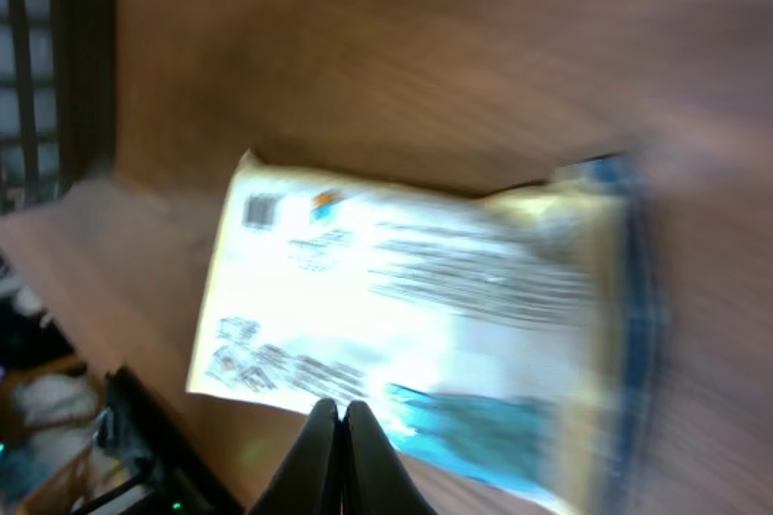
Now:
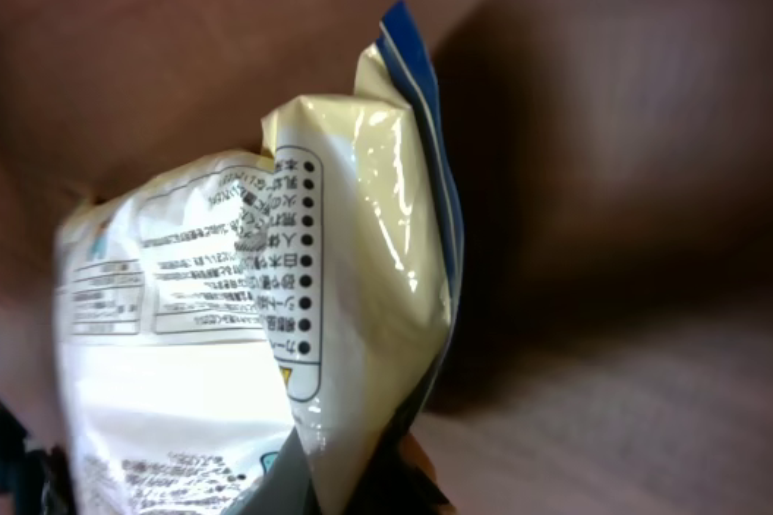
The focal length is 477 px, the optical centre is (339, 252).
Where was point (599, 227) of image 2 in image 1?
out of view
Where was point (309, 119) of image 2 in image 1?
moved
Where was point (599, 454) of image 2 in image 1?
out of view
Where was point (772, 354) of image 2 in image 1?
out of view
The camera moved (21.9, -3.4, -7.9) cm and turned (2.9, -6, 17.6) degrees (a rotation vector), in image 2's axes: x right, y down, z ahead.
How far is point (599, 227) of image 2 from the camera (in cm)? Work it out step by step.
Match in image 1: out of view, so can't triangulate
Depth ≈ 8.3 cm
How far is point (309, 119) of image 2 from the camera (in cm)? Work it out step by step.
Match in image 1: it moved, so can't triangulate
Depth ≈ 8.0 cm
